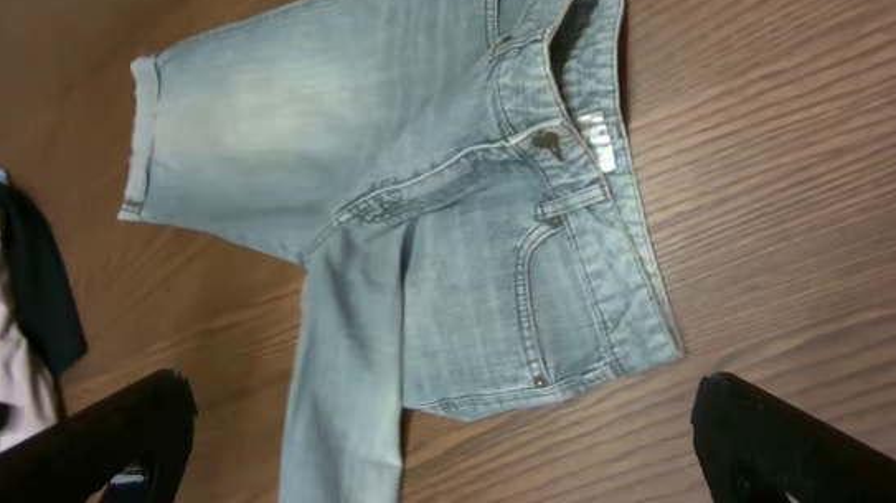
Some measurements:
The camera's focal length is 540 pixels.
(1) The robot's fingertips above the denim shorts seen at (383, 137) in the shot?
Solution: no
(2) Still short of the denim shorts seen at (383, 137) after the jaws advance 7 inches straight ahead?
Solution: yes
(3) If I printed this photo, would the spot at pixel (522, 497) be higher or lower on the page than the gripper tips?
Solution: lower
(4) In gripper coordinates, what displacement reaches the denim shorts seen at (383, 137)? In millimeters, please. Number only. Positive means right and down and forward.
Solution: (-54, 72, 381)
